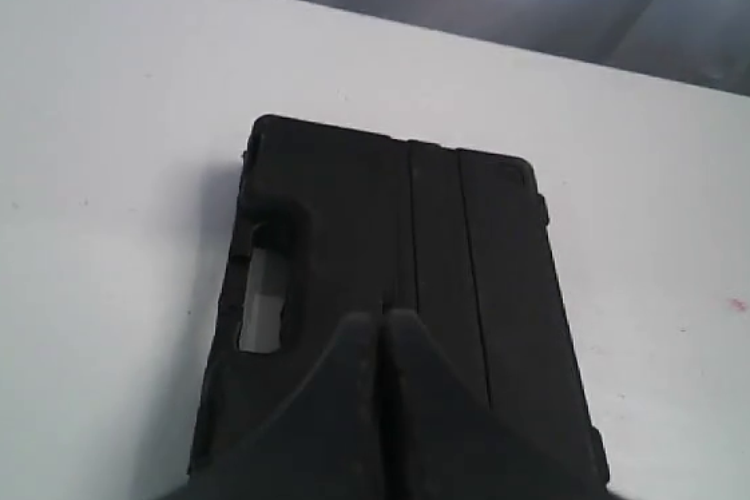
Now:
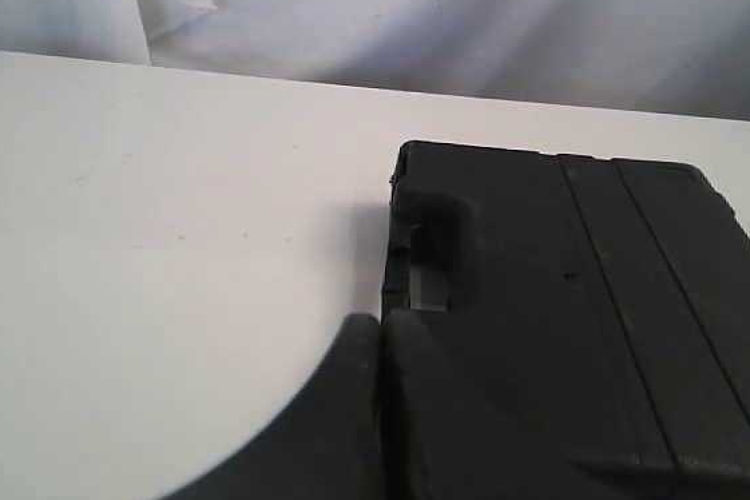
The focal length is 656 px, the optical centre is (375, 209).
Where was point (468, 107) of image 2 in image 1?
[340, 29]
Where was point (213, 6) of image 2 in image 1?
out of view
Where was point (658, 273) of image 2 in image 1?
[465, 302]
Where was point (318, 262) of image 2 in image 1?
[162, 242]
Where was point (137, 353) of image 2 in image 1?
out of view
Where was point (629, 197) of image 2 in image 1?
[461, 203]
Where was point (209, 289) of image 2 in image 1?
[44, 276]
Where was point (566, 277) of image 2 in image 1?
[385, 308]
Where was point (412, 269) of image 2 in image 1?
[255, 255]
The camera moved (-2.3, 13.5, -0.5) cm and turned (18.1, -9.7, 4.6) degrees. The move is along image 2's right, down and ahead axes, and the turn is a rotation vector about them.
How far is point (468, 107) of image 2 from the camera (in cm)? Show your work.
Match in image 1: (340, 29)
Lens distortion: small
Without the rotation = (340, 29) rotated by (-18.1, 9.7, -4.6) degrees = (446, 239)
Disparity in y = 239 - 107 = 132 px
Pixels from centre = 239 - 209 = 30 px
Depth = (focal length * move down - pixels from centre * move ahead) / disparity = (656 * 13.5 - 30 * (-0.5)) / 132 = (8856 - (-15)) / 132 = 8871 / 132 = 67.2 cm
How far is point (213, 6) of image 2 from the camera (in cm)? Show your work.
Match in image 1: out of view, so can't triangulate
Depth by eye: about 82.1 cm
